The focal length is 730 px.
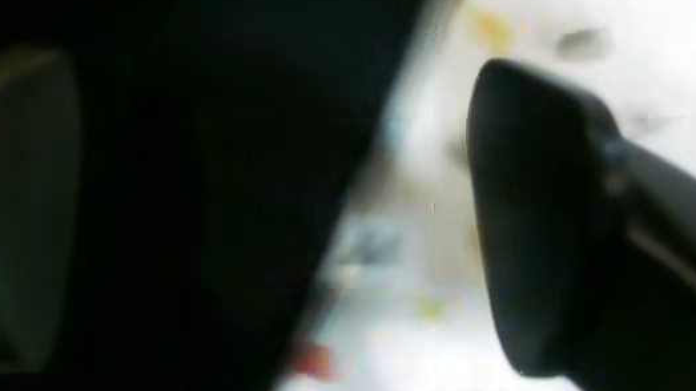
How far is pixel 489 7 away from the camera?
14.5cm

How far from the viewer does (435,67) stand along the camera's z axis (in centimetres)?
14.8

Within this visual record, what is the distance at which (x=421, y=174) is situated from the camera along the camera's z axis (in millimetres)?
152

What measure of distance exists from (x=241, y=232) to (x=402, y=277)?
0.037m

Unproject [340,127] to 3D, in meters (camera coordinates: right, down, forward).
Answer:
(-0.002, -0.013, 0.142)

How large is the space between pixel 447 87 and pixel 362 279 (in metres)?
0.044

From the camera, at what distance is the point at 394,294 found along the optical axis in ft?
0.521

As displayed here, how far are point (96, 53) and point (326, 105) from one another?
0.044m

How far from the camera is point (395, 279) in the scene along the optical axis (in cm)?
15.8

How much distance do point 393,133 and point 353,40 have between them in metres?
0.021

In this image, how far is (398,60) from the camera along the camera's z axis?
147 mm

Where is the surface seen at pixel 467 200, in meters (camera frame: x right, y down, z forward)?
(0.024, 0.001, 0.154)

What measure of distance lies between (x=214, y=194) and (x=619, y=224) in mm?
79

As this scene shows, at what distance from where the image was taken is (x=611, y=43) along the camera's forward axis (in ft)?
0.480

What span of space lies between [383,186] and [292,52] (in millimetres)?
35

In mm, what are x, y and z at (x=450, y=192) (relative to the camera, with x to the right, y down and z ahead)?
(20, -1, 153)

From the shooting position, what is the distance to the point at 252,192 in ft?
0.453

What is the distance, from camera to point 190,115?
0.130m
